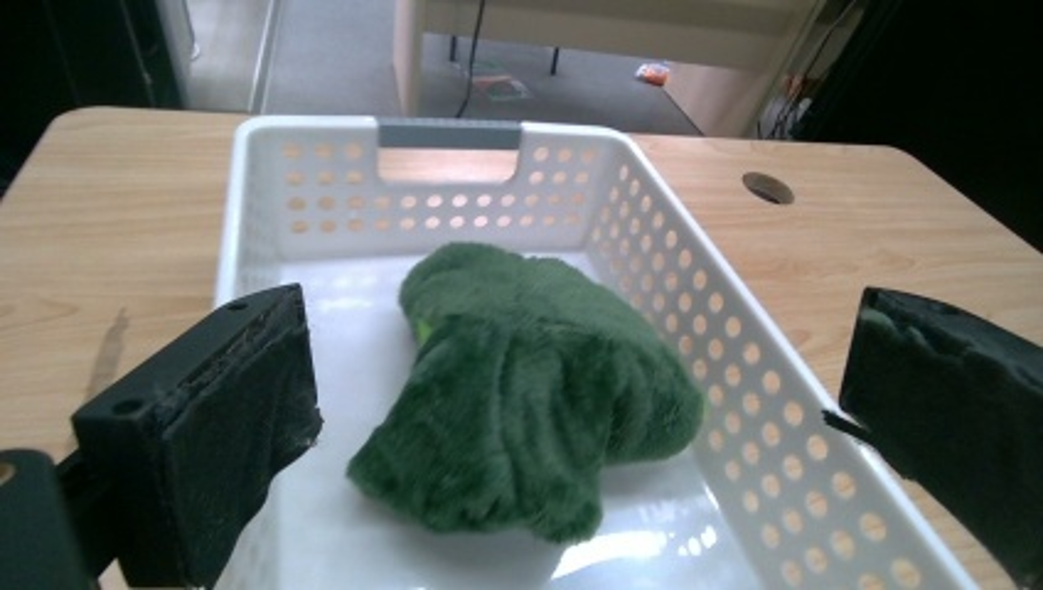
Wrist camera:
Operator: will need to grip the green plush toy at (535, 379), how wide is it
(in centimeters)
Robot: Close to 11.8 cm.
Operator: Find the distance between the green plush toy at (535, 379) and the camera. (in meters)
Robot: It's 0.200 m away.
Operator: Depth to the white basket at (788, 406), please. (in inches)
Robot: 8.3 in from the camera.
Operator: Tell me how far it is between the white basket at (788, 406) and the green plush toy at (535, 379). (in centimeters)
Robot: The distance is about 10.2 cm.
